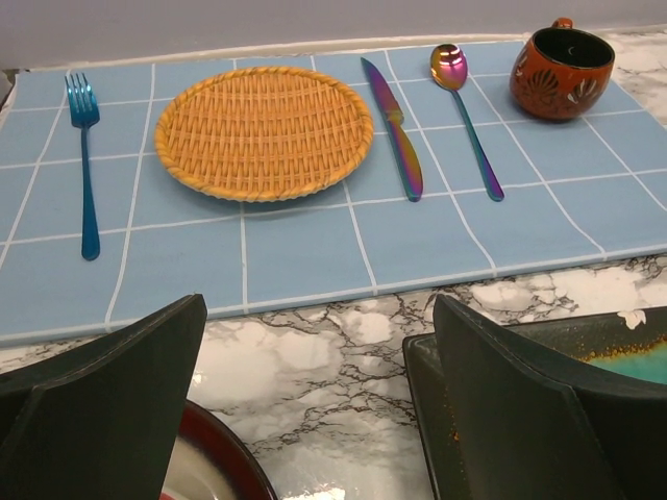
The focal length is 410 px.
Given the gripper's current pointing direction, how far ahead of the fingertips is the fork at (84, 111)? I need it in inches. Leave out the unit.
10.0
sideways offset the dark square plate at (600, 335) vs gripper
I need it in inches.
right: 6.2
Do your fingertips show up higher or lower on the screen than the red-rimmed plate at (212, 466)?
higher
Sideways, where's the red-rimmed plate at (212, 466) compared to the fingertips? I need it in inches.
left: 2.1
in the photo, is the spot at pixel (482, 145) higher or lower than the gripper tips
higher
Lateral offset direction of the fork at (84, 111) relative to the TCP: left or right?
left
